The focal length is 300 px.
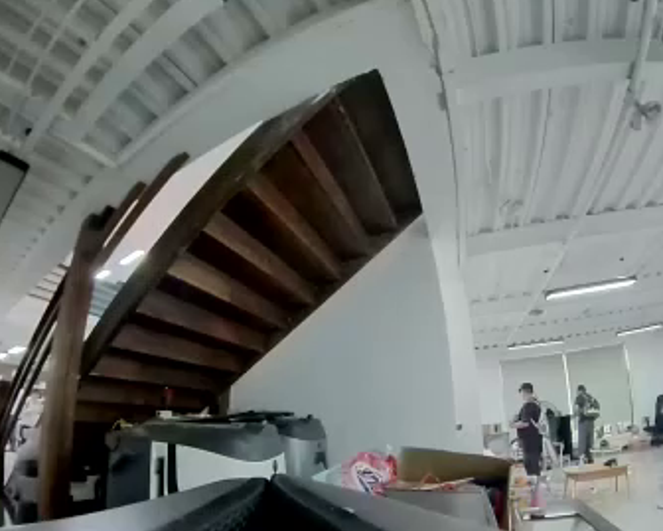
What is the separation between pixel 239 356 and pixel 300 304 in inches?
27.35

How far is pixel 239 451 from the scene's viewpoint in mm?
858

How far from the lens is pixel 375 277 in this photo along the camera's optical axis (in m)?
2.337

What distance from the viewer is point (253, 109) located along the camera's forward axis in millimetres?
1335

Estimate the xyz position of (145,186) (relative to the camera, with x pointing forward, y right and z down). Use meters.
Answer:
(1.587, -1.095, -0.519)

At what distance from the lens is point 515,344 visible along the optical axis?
4788 mm

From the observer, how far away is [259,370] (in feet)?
7.719

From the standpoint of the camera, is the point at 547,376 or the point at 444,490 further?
the point at 547,376

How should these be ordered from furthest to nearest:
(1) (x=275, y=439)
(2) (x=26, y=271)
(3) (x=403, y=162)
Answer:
(2) (x=26, y=271)
(3) (x=403, y=162)
(1) (x=275, y=439)

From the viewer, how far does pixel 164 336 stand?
1.711m

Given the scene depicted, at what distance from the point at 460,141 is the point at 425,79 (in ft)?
1.447

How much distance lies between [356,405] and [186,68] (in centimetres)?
233.4

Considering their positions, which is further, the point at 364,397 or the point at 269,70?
the point at 364,397

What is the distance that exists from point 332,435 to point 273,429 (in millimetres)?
1051

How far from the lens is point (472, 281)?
12.014 ft

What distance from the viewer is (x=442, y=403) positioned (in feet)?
6.108

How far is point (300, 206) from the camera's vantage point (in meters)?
1.806

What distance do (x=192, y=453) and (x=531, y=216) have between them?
3159 mm

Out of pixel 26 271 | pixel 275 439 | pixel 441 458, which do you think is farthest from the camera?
pixel 26 271

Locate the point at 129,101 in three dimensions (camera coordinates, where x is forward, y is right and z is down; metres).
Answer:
(1.377, -1.073, -0.977)

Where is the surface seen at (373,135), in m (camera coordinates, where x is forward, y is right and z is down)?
(1.758, 0.260, -0.765)

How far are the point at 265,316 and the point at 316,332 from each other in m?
0.461

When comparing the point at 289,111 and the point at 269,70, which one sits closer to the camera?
the point at 269,70
